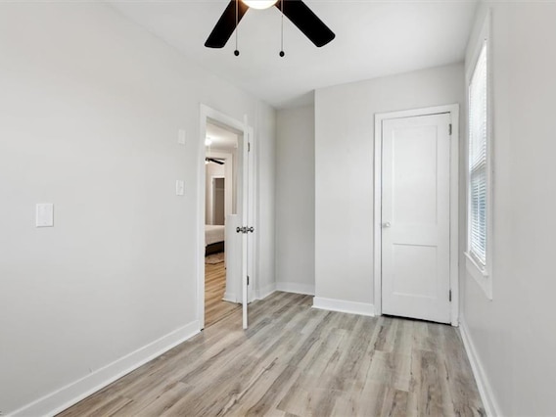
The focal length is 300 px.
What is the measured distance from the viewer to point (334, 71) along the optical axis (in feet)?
9.75

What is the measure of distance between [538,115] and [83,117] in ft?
7.38

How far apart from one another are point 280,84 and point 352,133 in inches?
37.6

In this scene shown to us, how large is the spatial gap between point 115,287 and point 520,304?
2247 mm

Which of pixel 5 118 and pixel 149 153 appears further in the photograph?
pixel 149 153

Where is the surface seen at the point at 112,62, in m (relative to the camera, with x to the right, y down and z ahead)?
(-1.10, -0.97, 2.02)

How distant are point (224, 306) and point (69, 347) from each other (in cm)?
179

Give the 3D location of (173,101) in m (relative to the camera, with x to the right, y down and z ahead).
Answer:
(-0.86, -0.89, 2.50)

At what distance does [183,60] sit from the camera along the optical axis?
2618mm

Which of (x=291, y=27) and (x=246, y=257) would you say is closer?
(x=291, y=27)

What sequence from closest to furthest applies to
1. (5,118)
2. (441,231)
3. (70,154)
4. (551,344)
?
(551,344)
(5,118)
(70,154)
(441,231)

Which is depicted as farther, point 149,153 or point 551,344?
point 149,153

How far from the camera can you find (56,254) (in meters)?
1.72

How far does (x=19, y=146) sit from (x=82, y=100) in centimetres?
47

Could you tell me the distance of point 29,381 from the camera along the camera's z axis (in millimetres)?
1603

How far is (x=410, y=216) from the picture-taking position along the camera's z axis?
297cm

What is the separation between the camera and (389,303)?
309 cm

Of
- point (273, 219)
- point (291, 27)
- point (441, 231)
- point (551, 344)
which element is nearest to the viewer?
point (551, 344)

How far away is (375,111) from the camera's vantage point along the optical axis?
3.12m

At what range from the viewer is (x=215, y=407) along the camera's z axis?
5.64 ft

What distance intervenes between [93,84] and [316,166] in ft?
7.29

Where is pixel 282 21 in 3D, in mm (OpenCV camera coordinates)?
(32, -1327, 2138)

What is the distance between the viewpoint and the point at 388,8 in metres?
2.00
